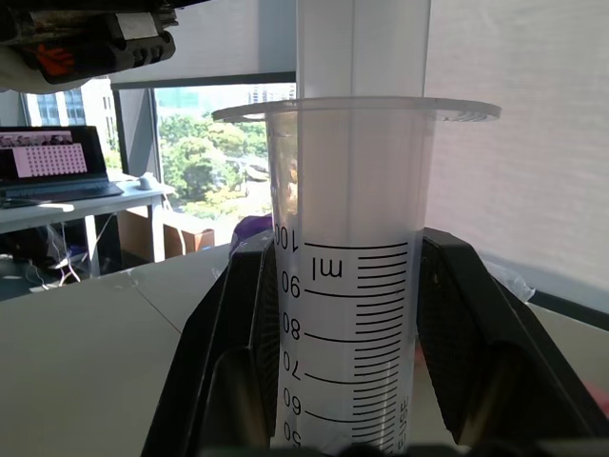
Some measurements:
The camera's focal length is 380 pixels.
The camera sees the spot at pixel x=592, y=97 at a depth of 52.5 centimetres.
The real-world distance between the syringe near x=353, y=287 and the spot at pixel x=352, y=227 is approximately 1.2 centimetres.
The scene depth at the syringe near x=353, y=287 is 7.6 centimetres.
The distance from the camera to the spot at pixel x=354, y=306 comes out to 7.7 centimetres.
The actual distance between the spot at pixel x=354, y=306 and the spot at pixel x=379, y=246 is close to 1.3 centimetres.
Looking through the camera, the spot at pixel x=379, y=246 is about 7.5 centimetres away.
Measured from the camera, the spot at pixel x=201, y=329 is 6.4 centimetres away.
